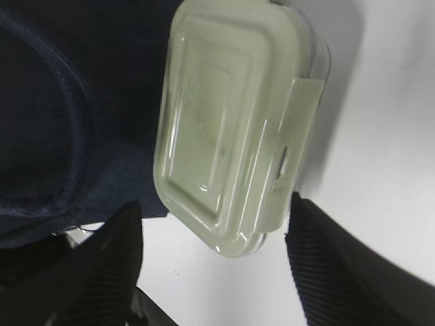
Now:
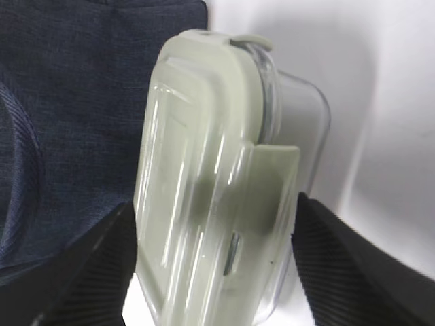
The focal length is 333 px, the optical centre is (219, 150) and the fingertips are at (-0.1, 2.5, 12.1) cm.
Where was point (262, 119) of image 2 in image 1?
[307, 59]
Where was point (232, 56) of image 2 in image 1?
[280, 11]
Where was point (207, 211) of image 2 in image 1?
[261, 134]
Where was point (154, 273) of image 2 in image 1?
[197, 197]
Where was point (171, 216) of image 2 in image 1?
[215, 148]
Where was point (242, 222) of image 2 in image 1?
[289, 137]
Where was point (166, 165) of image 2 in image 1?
[203, 107]
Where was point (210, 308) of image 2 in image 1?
[264, 206]
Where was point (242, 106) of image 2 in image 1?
[294, 50]
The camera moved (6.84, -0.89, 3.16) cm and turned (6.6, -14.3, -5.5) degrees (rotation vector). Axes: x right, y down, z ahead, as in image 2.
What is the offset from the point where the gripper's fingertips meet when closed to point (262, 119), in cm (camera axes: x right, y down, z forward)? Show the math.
Match in image 1: (307, 59)
Lens distortion: small
Without the rotation = (307, 59) rotated by (-6.6, 14.3, 5.5) degrees = (408, 105)
Parallax in x = 408 - 262 = 146 px
Pixels from centre = 408 - 219 = 189 px
Depth = (focal length * move right - pixels from centre * move ahead) / parallax = (333 * 6.84 - 189 * 3.16) / 146 = (2277.72 - 597.24) / 146 = 1680.48 / 146 = 11.5 cm
Right of the camera = (x - centre x) * depth / focal length = (262 - 219) * 11.5 / 333 = 1.5 cm
Down from the camera = (y - centre y) * depth / focal length = (119 - 150) * 11.5 / 333 = -1.1 cm
From the fingertips = (right, down, depth) - fingertips = (1.5, -1.1, 11.5) - (-0.1, 2.5, 12.1) = (1.6, -3.6, -0.6) cm
Would closing now pinch that exact spot? no
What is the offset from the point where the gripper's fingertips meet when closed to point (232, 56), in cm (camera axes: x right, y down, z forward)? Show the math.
Match in image 1: (280, 11)
Lens distortion: small
Without the rotation = (280, 11) rotated by (-6.6, 14.3, 5.5) degrees = (380, 55)
Parallax in x = 380 - 232 = 148 px
Pixels from centre = 380 - 219 = 161 px
Depth = (focal length * move right - pixels from centre * move ahead) / parallax = (333 * 6.84 - 161 * 3.16) / 148 = (2277.72 - 508.76) / 148 = 1768.96 / 148 = 12.0 cm
Right of the camera = (x - centre x) * depth / focal length = (232 - 219) * 12.0 / 333 = 0.5 cm
Down from the camera = (y - centre y) * depth / focal length = (56 - 150) * 12.0 / 333 = -3.4 cm
From the fingertips = (right, down, depth) - fingertips = (0.5, -3.4, 12.0) - (-0.1, 2.5, 12.1) = (0.6, -5.9, -0.1) cm
Would closing now pinch that exact spot? no
